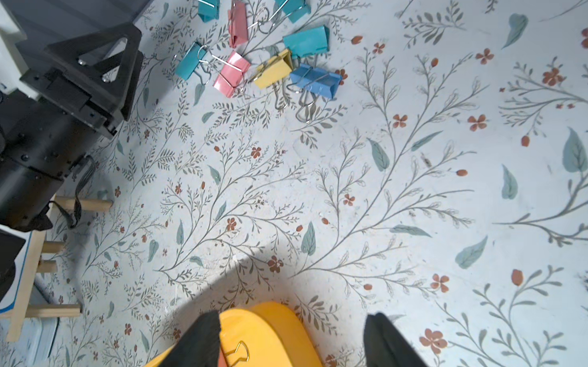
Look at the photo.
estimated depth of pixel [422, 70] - 0.254 m
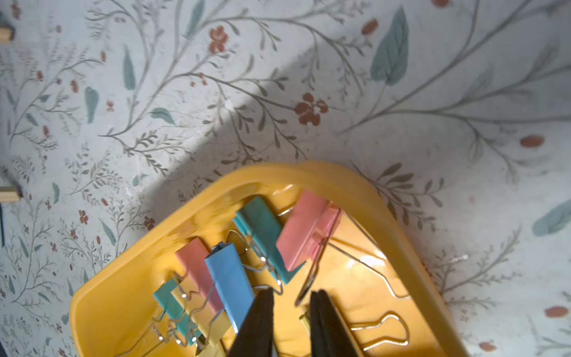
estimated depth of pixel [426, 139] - 0.119 m
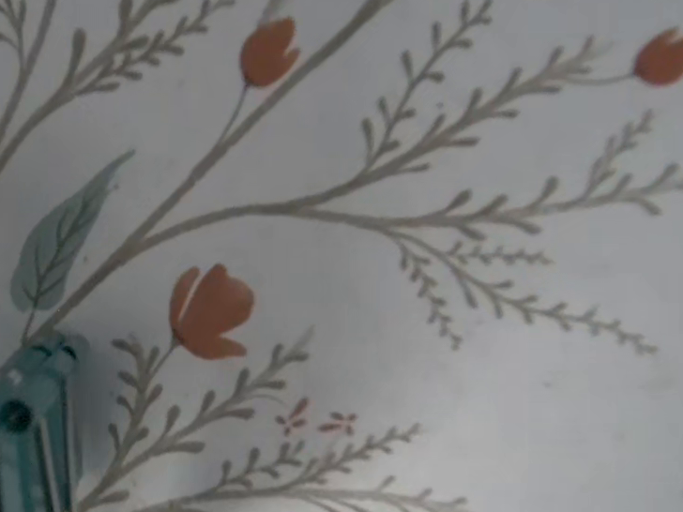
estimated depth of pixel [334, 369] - 0.115 m
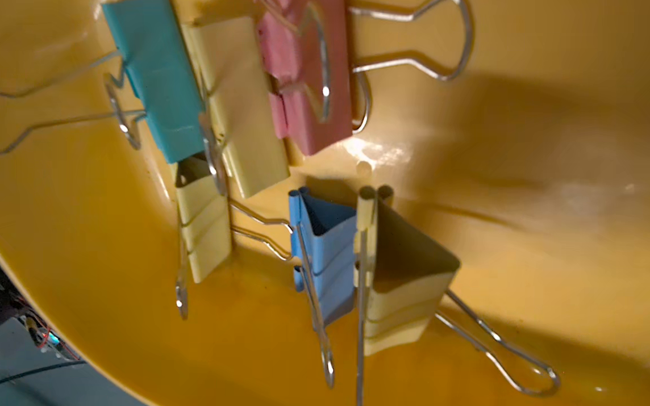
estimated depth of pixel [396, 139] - 0.119 m
